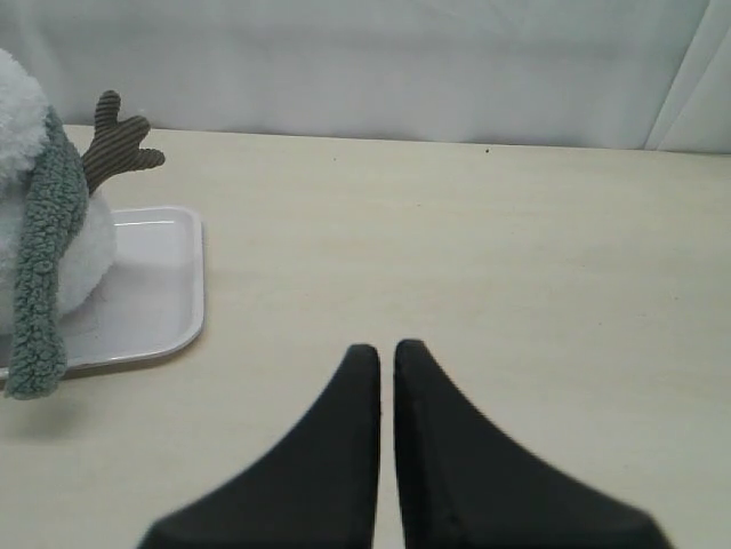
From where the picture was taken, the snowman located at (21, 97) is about 32.1 centimetres away.
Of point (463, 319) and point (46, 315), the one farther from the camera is point (463, 319).
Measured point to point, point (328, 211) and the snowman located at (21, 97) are 28.1 centimetres apart.
